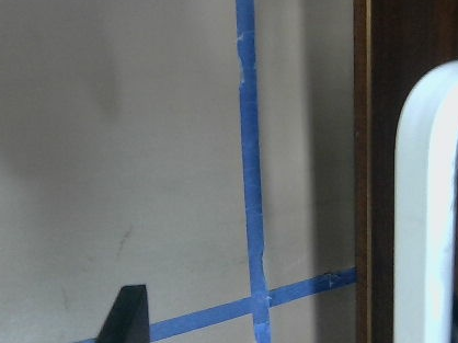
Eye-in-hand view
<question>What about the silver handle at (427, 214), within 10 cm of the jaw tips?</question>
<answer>Yes.</answer>
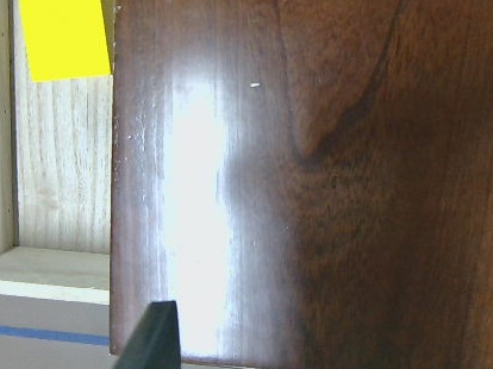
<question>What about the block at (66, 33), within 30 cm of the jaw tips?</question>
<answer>Yes.</answer>
